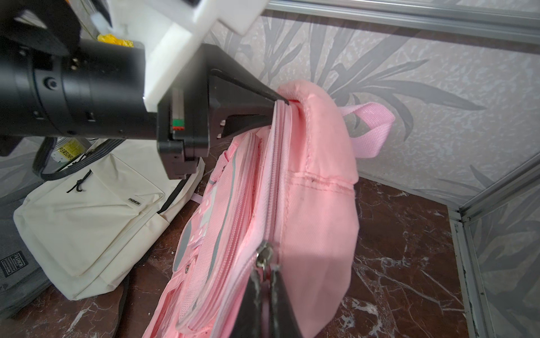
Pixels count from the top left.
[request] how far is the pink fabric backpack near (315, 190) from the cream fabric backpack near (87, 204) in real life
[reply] 23.0 inches
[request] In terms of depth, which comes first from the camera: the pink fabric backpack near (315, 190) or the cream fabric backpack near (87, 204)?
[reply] The pink fabric backpack
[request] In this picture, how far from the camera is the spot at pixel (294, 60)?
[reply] 19.3 inches
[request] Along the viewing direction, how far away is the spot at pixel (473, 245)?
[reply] 19.8 inches
